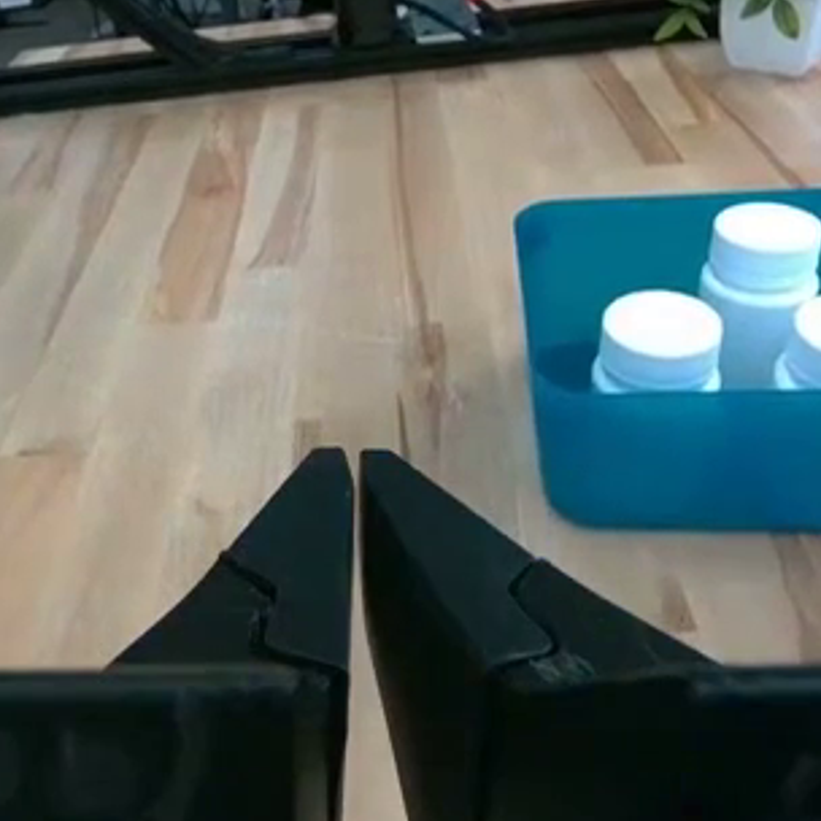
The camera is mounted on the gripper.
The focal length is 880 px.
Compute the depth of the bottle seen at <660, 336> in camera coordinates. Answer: 27.7 cm
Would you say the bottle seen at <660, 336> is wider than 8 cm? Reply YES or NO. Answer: NO
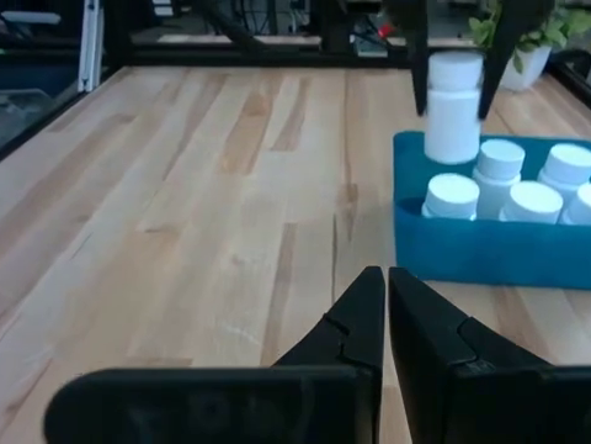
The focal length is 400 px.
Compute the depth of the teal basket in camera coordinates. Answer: 28.4 cm
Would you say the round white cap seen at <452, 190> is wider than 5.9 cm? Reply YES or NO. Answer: NO
